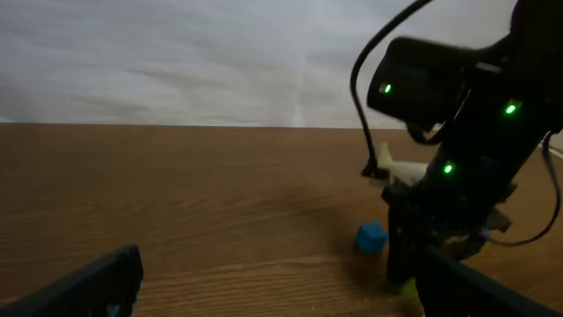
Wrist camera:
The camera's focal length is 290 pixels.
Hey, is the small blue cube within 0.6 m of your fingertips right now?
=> yes
